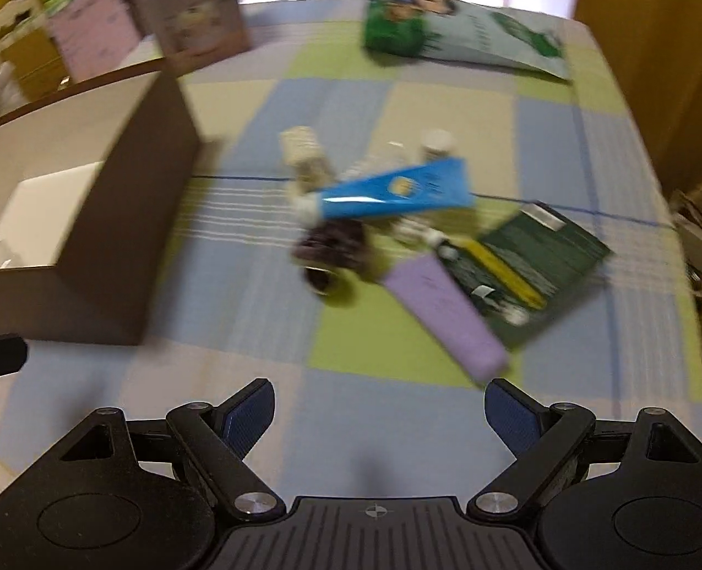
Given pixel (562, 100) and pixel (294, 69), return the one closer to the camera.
pixel (562, 100)

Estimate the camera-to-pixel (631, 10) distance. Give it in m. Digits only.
0.474

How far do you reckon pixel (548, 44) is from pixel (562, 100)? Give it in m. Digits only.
0.133

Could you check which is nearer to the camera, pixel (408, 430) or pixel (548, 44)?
pixel (408, 430)

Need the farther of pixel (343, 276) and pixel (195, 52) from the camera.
pixel (195, 52)

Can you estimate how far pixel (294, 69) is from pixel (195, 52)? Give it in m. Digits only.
0.163

